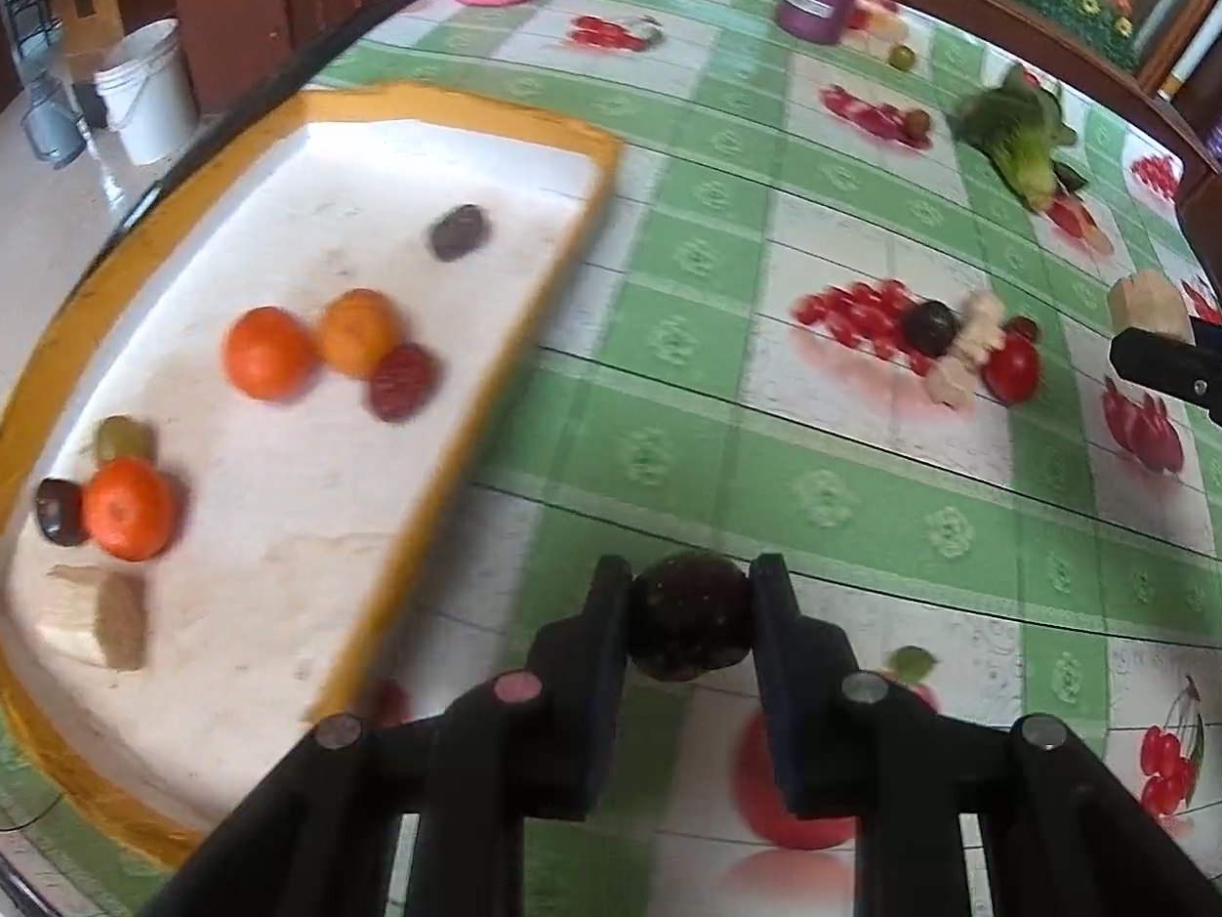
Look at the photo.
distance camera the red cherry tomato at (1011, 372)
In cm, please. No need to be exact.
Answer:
25
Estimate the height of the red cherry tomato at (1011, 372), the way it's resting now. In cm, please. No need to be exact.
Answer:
3
